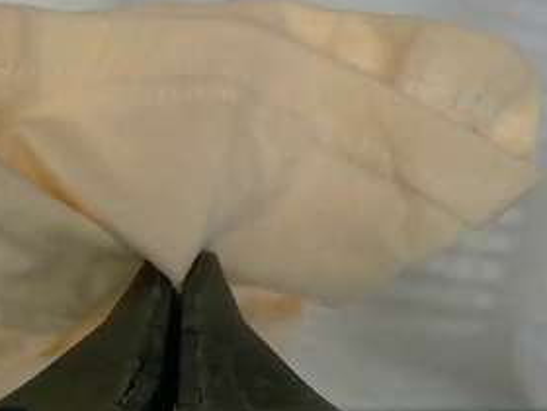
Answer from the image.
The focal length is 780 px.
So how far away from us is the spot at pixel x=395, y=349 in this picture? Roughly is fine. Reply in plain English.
Somewhere near 27 centimeters.
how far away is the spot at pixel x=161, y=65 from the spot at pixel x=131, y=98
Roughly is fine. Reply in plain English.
About 1 centimeter, straight-line.
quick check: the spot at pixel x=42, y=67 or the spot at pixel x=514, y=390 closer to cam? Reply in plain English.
The spot at pixel x=42, y=67, it seems.
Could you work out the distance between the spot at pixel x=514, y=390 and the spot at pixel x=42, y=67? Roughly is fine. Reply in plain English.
Looks like 21 centimeters.
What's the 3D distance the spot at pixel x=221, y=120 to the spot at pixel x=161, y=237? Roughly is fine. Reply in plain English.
Just about 3 centimeters.
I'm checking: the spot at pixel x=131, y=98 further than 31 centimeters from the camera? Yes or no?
no
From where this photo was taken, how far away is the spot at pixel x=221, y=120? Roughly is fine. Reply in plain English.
That's 15 centimeters.
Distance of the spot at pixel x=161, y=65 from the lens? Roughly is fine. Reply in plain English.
Close to 15 centimeters.
